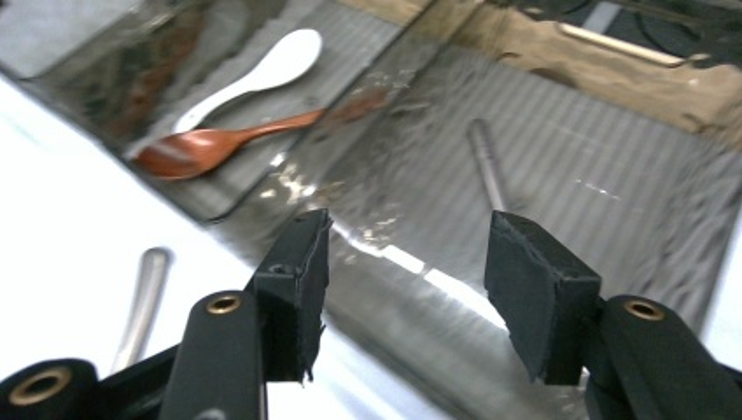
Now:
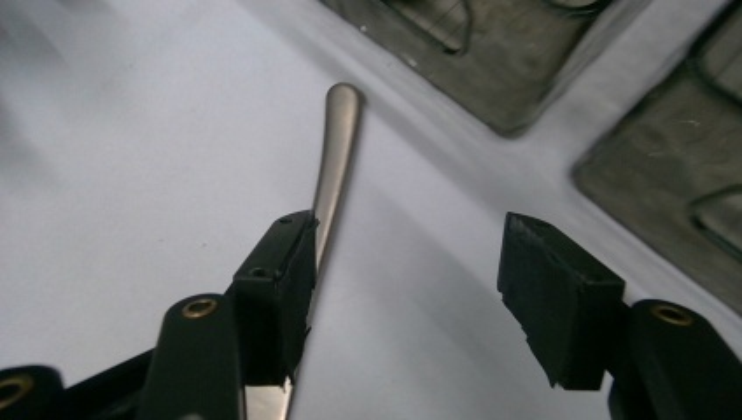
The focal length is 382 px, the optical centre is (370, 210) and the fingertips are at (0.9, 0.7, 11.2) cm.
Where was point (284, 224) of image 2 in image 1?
[12, 380]
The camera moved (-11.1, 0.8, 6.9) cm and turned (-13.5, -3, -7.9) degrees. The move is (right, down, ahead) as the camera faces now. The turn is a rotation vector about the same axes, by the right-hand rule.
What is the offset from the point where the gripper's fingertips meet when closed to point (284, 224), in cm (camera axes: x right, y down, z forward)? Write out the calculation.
In image 1: (12, 380)
Lens distortion: small
Without the rotation = (12, 380) rotated by (13.5, 3, 7.9) degrees = (54, 233)
Parallax in x = 54 - 284 = -230 px
Pixels from centre = 54 - 370 = -316 px
Depth = (focal length * move right - pixels from centre * move ahead) / parallax = (382 * (-11.1) - (-316) * 6.9) / (-230) = (-4240.2 - (-2180.4)) / (-230) = -2059.8 / (-230) = 9.0 cm
Right of the camera = (x - centre x) * depth / focal length = (284 - 370) * 9.0 / 382 = -2.0 cm
Down from the camera = (y - centre y) * depth / focal length = (224 - 210) * 9.0 / 382 = 0.3 cm
From the fingertips = (right, down, depth) - fingertips = (-2.0, 0.3, 9.0) - (0.9, 0.7, 11.2) = (-2.9, -0.4, -2.2) cm
Would the fingertips close on that exact spot? maybe
